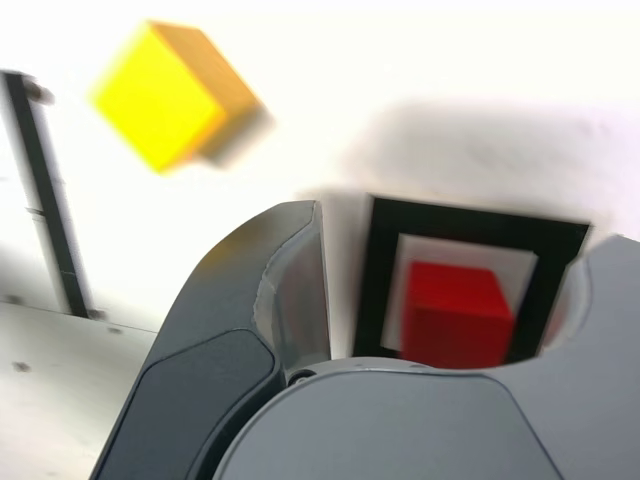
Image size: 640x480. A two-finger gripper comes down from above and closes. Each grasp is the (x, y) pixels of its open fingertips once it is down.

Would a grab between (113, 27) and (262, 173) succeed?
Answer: Yes

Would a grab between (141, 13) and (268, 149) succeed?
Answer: Yes

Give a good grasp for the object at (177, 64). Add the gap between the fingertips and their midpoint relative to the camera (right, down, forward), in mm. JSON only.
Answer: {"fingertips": [[141, 6], [246, 173]], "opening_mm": 77, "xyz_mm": [-51, -62, 167]}

